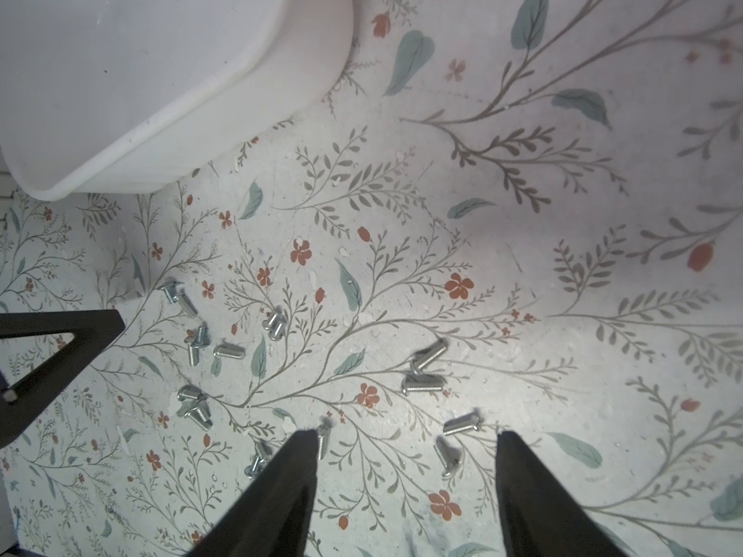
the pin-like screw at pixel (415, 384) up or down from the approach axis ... down
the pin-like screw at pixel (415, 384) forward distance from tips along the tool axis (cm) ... 7.2
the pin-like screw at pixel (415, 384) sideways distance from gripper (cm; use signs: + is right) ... 0.5
